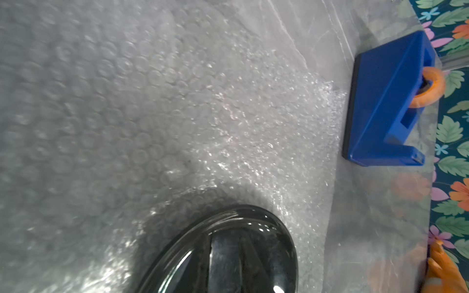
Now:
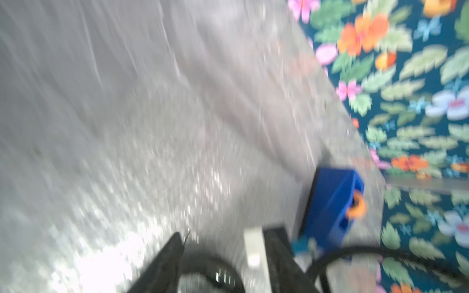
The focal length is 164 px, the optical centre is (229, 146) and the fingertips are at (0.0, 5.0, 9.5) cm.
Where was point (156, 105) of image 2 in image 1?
out of view
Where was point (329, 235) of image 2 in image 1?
[389, 134]
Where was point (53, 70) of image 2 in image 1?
out of view
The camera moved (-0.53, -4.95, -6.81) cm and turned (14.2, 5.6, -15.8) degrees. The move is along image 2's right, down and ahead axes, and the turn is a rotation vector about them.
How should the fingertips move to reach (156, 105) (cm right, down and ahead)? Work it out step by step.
In image 1: out of view, so can't triangulate
Estimated depth ~ 17.0 cm
Right of the camera ~ -7.6 cm
Down from the camera ~ -4.0 cm
Offset = (right, down, depth) - fingertips = (-7.6, -4.0, 17.0) - (0.0, 5.0, 9.5) = (-7.6, -9.0, 7.5) cm
Is that point where the fingertips would close? no
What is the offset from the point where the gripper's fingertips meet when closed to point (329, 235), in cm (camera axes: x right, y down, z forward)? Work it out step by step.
In image 1: (389, 134)
Lens distortion: small
Without the rotation = (389, 134) rotated by (-14.2, -5.6, 15.8) degrees = (358, 214)
Shift in x = 358 - 329 = 29 px
Pixels from centre = 358 - 229 = 129 px
Depth = (focal length * move right - pixels from centre * move ahead) / shift = (164 * (-0.53) - 129 * (-6.81)) / 29 = (-86.92 - (-878.49)) / 29 = 791.57 / 29 = 27.3 cm
Right of the camera ~ 16.8 cm
Down from the camera ~ 13.8 cm
Offset = (right, down, depth) - fingertips = (16.8, 13.8, 27.3) - (0.0, 5.0, 9.5) = (16.8, 8.8, 17.8) cm
Is that point where the fingertips would close? no
